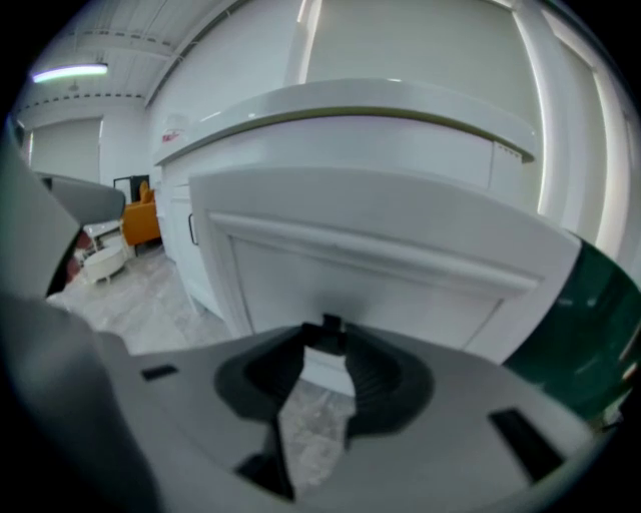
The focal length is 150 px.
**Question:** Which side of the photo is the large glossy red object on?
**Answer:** The large glossy object is dark green rather than red, and it is on the right side.

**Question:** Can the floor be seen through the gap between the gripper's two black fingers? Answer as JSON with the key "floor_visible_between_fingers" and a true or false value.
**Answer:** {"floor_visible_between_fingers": true}

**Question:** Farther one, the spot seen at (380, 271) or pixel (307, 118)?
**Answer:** pixel (307, 118)

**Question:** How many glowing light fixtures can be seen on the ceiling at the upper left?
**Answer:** One

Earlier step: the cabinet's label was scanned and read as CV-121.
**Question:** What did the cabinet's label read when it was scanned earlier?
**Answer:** CV-121

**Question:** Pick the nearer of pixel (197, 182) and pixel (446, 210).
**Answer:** pixel (446, 210)

